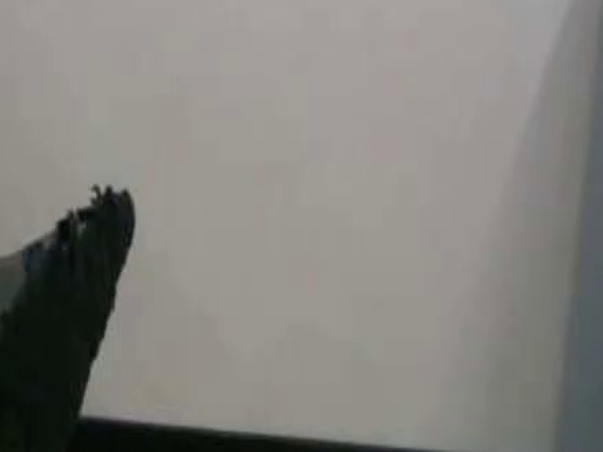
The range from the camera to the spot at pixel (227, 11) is 79 cm.
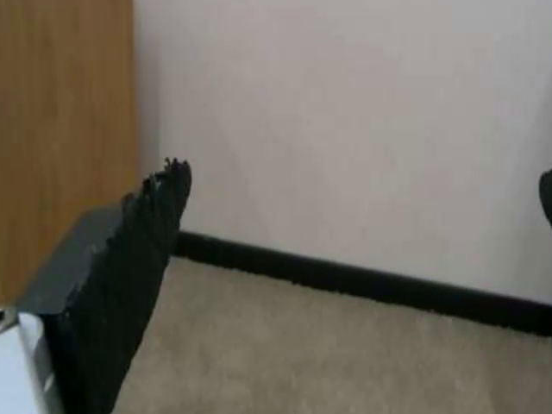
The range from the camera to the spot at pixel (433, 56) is 74 cm.
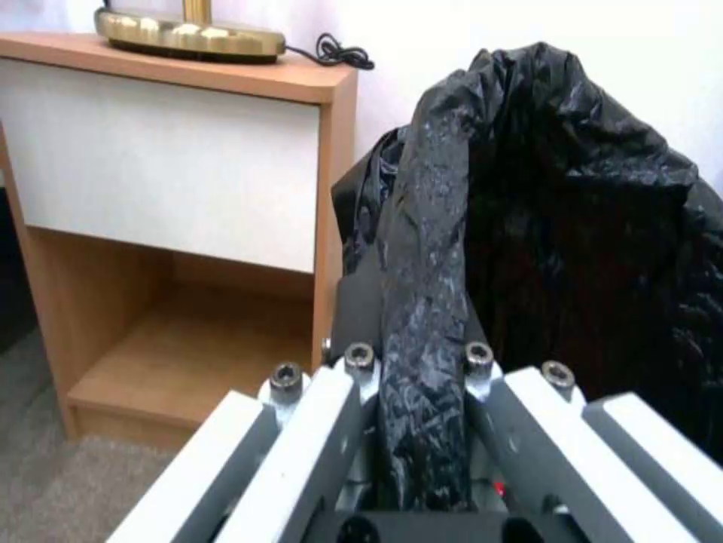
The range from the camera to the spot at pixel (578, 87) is 17 cm.
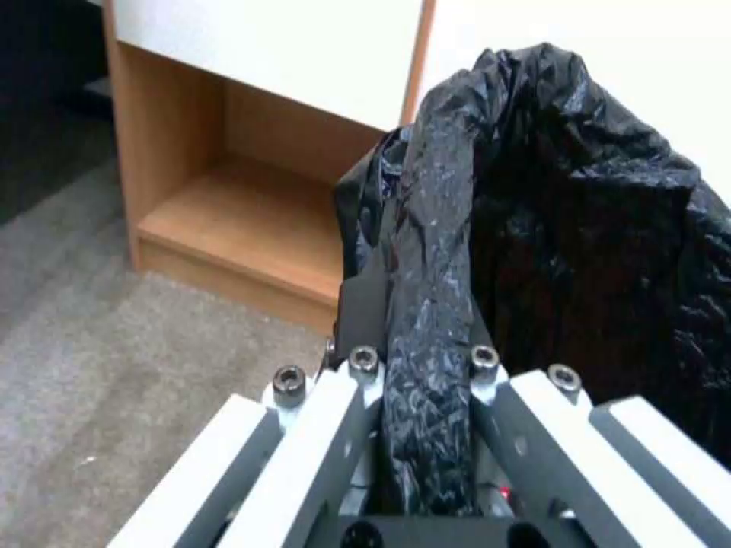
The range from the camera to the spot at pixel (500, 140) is 17 cm.
